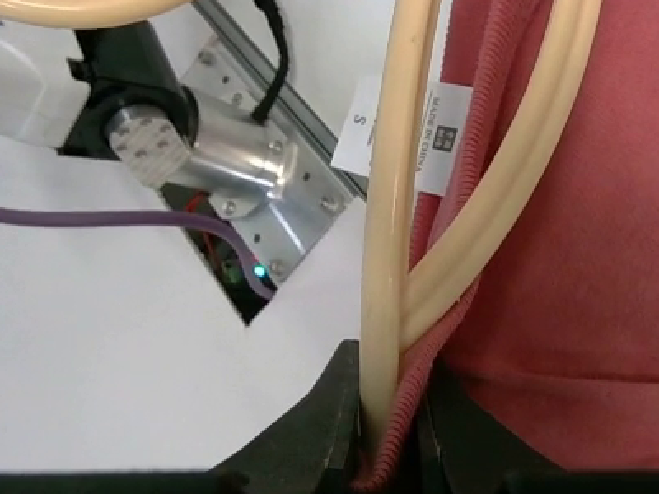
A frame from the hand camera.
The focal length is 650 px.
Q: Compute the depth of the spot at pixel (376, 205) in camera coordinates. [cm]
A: ~10.9 cm.
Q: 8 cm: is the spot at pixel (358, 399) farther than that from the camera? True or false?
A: True.
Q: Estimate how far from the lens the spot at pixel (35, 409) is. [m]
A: ~0.619 m.
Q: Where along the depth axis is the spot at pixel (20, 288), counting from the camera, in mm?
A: ~656 mm.
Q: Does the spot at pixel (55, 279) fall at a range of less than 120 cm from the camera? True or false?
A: True.
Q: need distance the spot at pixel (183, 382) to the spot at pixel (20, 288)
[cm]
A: ~24.1 cm.
